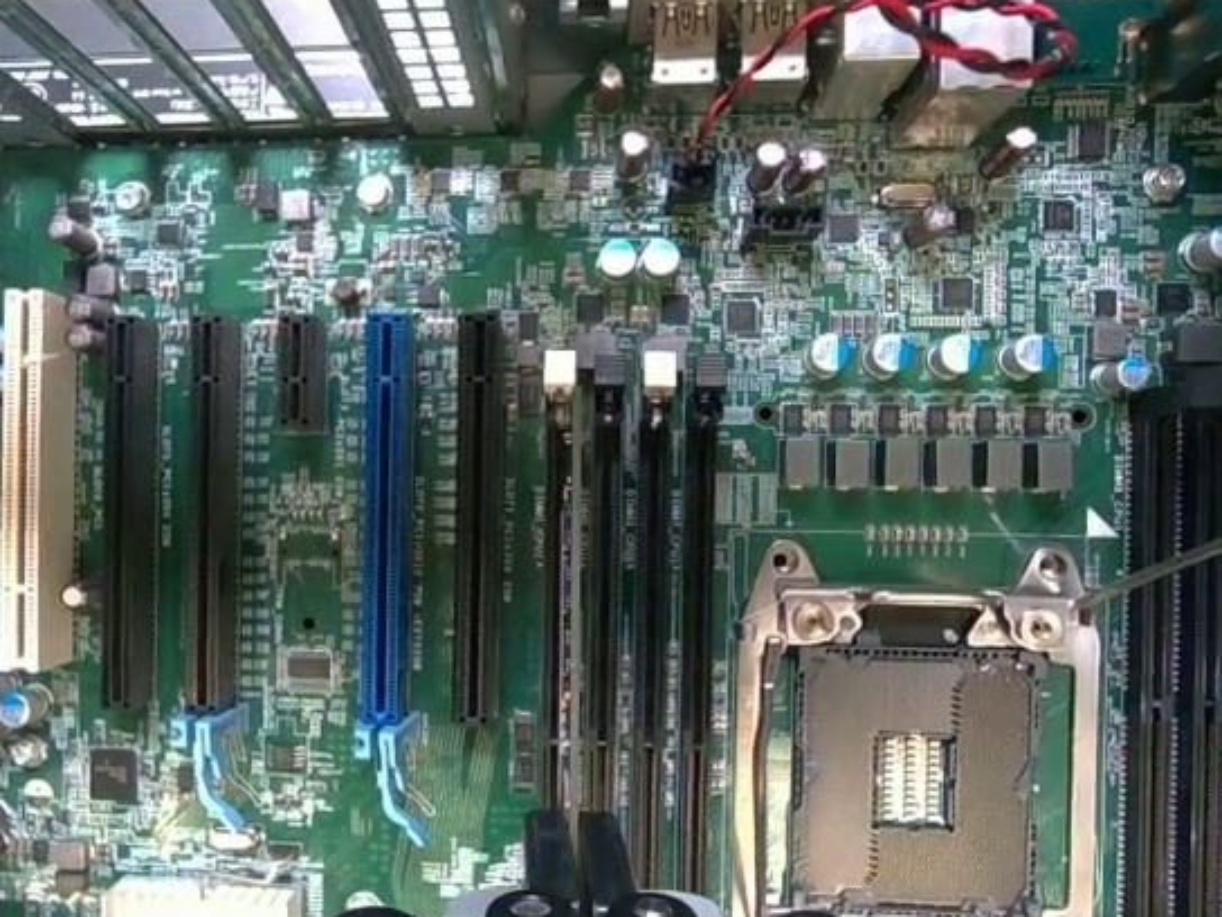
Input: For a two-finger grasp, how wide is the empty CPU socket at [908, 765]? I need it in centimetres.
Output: ~4.7 centimetres
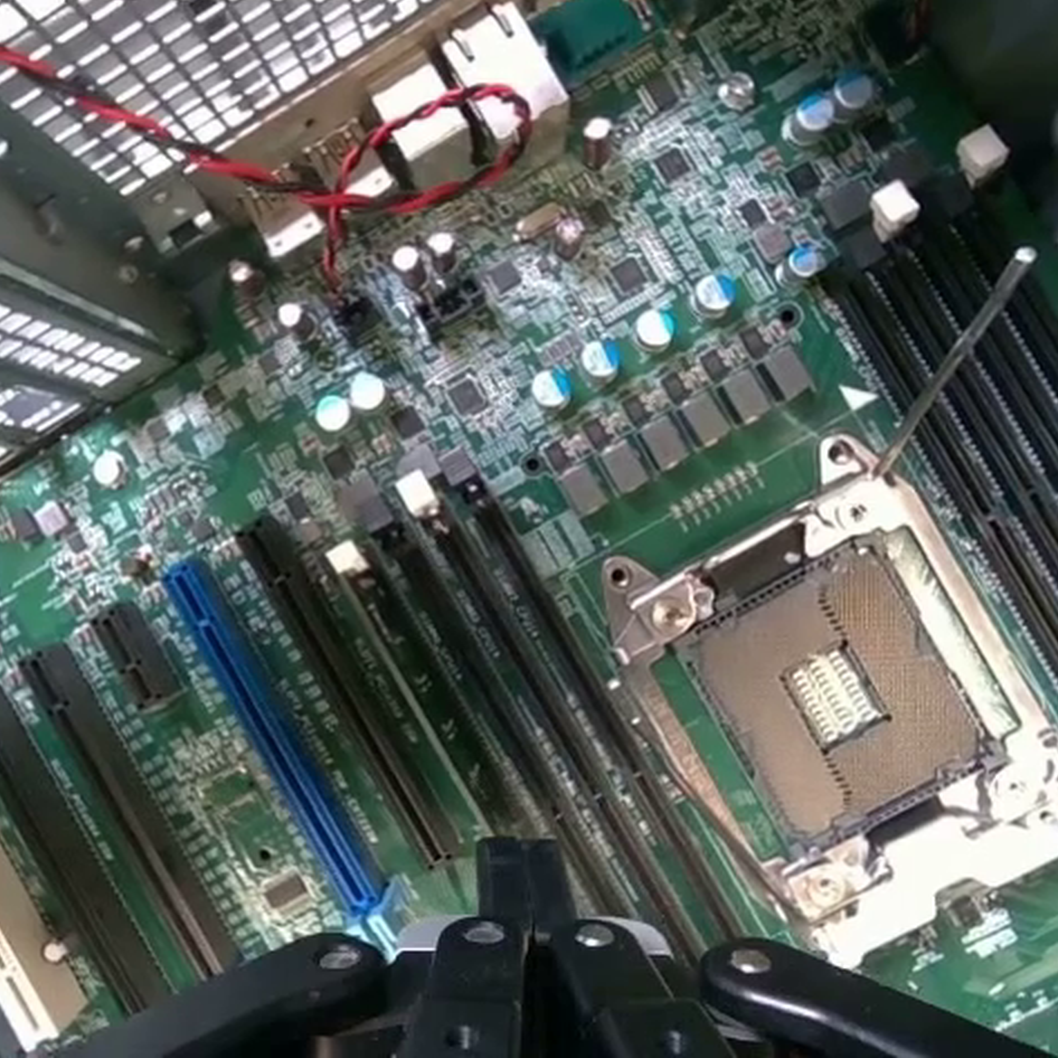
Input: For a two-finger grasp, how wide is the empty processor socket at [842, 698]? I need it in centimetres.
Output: ~4.8 centimetres
